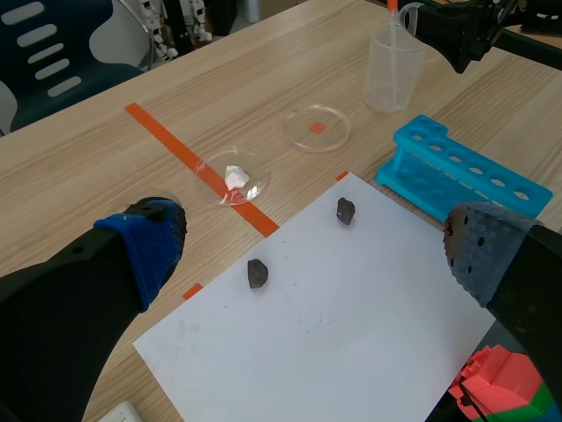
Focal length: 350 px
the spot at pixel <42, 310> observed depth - 6.6 cm.
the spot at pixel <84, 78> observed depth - 110.1 cm.
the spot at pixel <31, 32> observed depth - 92.4 cm.
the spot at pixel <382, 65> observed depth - 44.4 cm.
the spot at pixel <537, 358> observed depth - 8.0 cm.
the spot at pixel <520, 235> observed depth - 8.1 cm.
